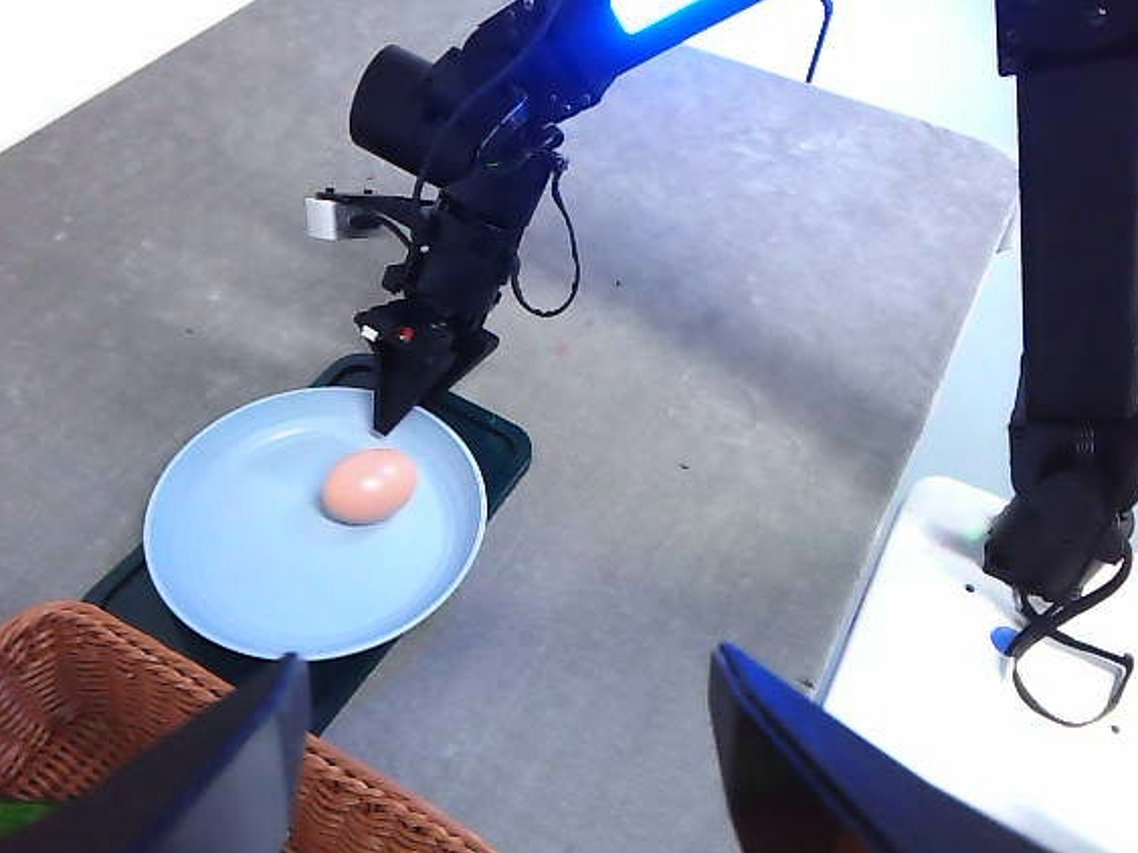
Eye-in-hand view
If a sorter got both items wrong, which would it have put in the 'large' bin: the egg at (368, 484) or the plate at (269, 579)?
the egg
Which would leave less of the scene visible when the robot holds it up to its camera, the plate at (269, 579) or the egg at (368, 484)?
the plate
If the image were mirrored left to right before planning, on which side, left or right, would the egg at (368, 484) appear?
right
